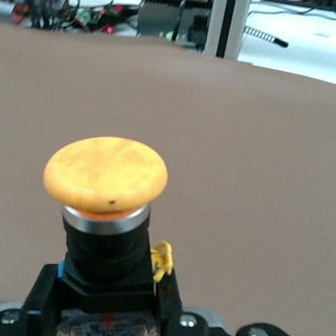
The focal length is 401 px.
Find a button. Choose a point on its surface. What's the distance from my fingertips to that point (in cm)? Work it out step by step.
Where the fingertips would meet: pixel (107, 312), depth ≈ 16.4 cm
Button: pixel (106, 178), depth ≈ 11.7 cm
Ahead = object depth - fingertip depth = 11.7 - 16.4 = -4.7 cm
Right of the fingertips ≈ 0.3 cm
Down from the fingertips ≈ -5.7 cm
Total distance = √(ahead² + right² + down²) = √((-4.7)² + 0.3² + (-5.7)²) = 7.4 cm
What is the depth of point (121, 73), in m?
0.442
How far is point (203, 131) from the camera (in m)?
0.345
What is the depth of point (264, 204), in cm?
26.6
